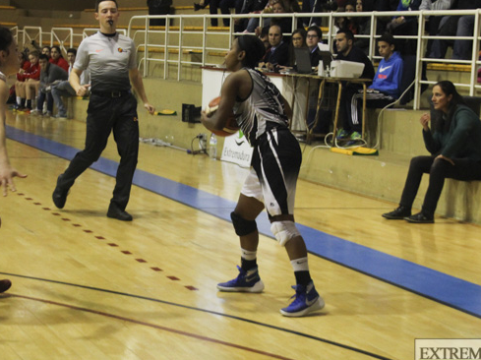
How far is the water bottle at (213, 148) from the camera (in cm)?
1107.8
